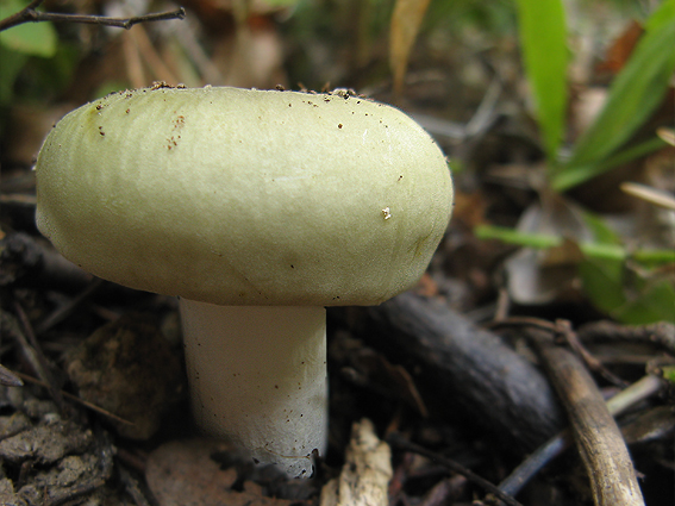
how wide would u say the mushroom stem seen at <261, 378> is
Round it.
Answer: ~1 inch
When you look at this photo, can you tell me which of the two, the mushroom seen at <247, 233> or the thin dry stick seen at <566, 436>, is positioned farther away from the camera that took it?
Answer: the thin dry stick
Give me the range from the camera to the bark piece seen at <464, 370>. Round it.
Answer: ~5 inches
